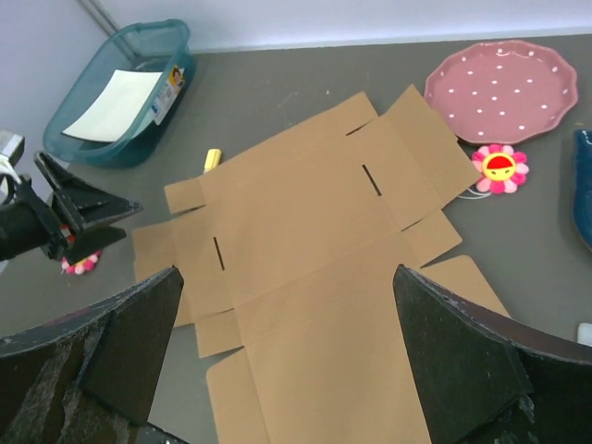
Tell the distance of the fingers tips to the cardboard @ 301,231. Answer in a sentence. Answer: I'd put it at 38.9 cm.
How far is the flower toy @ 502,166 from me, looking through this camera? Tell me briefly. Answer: Close to 46.6 cm.
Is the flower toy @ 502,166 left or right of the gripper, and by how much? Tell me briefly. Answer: Estimate: 27.2 cm to the right.
